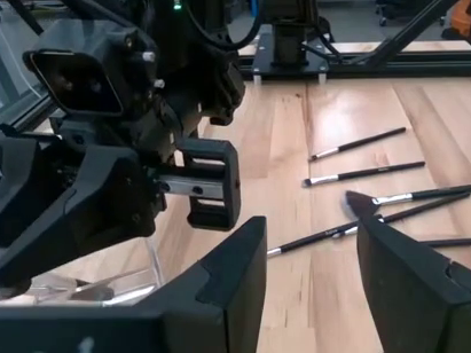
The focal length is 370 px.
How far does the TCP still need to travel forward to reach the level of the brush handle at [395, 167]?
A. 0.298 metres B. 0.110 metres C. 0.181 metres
A
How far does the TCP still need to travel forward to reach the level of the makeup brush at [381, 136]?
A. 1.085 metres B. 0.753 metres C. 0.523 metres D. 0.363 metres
D
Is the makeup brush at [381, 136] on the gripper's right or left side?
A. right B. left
A
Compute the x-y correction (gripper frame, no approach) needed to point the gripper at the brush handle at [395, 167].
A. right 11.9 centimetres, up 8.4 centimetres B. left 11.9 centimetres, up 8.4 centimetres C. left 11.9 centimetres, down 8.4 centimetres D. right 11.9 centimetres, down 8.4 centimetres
D
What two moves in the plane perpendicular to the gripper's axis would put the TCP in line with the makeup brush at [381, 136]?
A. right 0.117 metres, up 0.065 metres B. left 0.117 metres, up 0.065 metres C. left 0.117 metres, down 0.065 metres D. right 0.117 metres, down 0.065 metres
D
